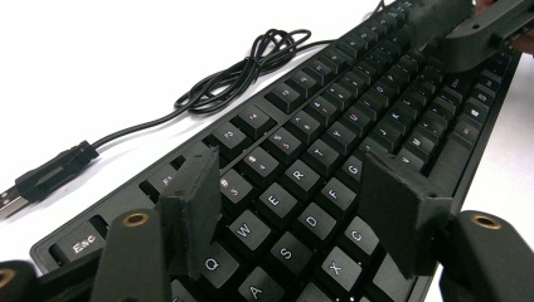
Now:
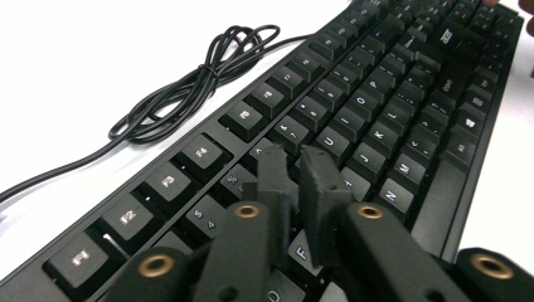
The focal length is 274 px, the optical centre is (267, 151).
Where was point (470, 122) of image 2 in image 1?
[475, 112]
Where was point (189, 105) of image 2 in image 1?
[237, 87]
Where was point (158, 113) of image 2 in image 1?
[212, 92]
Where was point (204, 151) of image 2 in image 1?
[255, 116]
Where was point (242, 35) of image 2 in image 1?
[278, 37]
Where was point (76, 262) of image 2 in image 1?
[165, 182]
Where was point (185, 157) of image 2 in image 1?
[241, 120]
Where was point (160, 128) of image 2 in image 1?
[214, 103]
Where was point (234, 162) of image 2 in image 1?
[279, 126]
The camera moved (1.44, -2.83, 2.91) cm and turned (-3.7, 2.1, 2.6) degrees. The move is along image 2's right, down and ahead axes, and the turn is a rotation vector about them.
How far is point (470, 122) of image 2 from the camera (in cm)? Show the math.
Match in image 1: (475, 112)
Lens distortion: small
Without the rotation = (475, 112) rotated by (3.7, -2.1, -2.6) degrees = (460, 86)
Shift in y = 86 - 122 = -36 px
Pixels from centre = 86 - 151 = -65 px
Depth = (focal length * move down - pixels from centre * move ahead) / shift = (274 * (-2.83) - (-65) * 2.91) / (-36) = (-775.42 - (-189.15)) / (-36) = -586.27 / (-36) = 16.3 cm
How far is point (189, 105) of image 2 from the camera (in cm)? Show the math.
Match in image 1: (237, 87)
Lens distortion: small
Without the rotation = (237, 87) rotated by (3.7, -2.1, -2.6) degrees = (223, 69)
Shift in y = 69 - 105 = -36 px
Pixels from centre = 69 - 151 = -82 px
Depth = (focal length * move down - pixels from centre * move ahead) / shift = (274 * (-2.83) - (-82) * 2.91) / (-36) = (-775.42 - (-238.62)) / (-36) = -536.8 / (-36) = 14.9 cm
